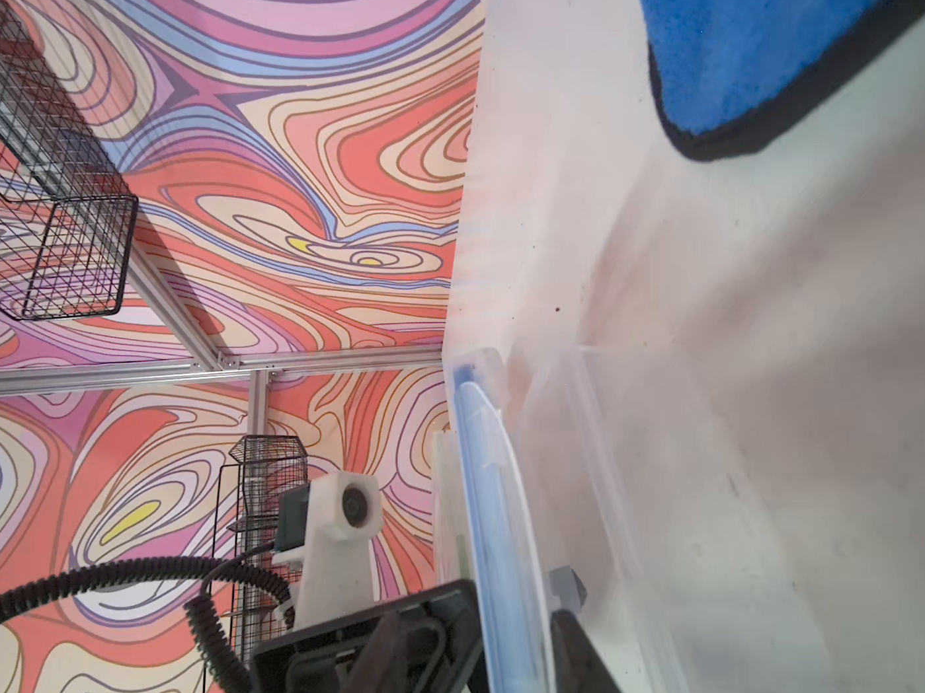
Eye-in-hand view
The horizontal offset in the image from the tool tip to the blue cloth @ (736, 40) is 66 millimeters to the right.
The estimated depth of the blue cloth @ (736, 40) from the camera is 113 millimeters.
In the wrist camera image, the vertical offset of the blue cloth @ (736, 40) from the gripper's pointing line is 110 millimeters up.
